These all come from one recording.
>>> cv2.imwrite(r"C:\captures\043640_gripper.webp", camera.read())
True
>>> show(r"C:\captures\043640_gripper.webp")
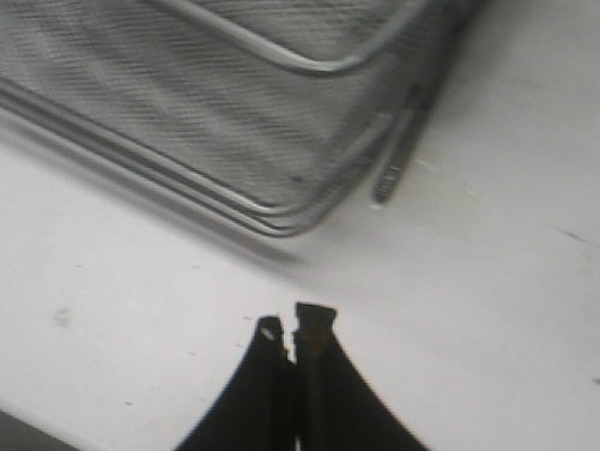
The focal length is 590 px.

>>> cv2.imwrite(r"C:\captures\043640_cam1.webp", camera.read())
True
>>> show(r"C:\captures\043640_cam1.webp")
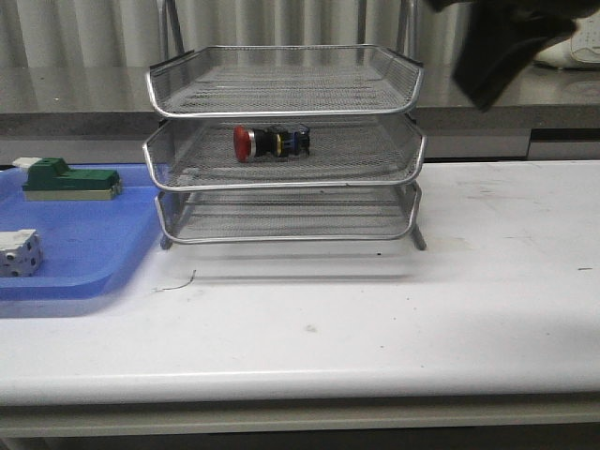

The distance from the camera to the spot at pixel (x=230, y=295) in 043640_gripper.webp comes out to 31.7 cm.
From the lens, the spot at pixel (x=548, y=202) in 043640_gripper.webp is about 33.9 cm away.
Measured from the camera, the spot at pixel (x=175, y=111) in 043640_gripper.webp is 33.9 cm away.
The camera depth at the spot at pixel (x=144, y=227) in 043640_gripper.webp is 32.5 cm.
